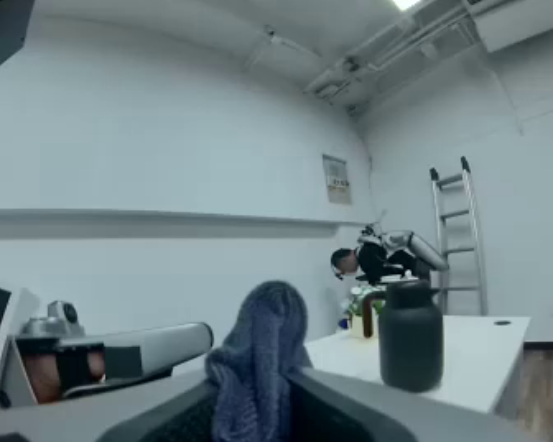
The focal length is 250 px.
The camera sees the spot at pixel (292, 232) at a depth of 8 feet.
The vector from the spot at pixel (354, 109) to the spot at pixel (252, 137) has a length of 6 feet.
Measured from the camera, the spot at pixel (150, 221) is 5 feet away.
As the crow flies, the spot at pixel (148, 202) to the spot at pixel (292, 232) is 4 feet.
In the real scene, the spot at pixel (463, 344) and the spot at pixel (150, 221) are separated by 6 feet, point to point.
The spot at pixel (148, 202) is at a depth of 5 feet.
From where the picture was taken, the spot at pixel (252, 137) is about 7 feet away.
